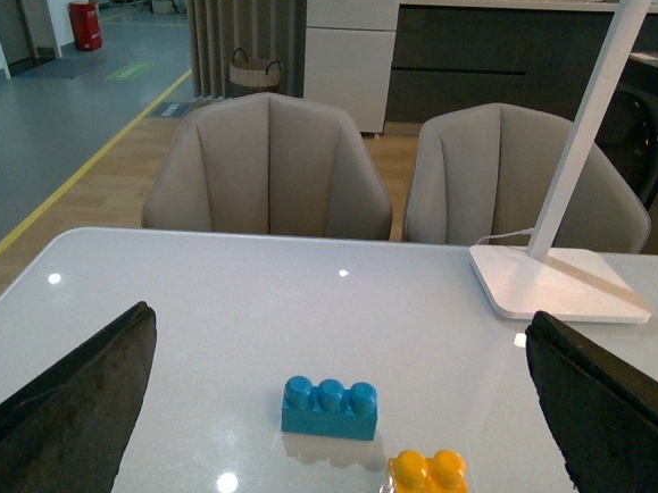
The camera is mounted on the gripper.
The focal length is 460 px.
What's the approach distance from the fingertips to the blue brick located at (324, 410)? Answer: 217 millimetres
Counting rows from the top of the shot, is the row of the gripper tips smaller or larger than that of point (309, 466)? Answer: smaller
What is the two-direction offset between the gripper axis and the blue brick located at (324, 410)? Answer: 18 millimetres to the right / 310 millimetres down
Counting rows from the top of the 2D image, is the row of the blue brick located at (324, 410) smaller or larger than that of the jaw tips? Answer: larger
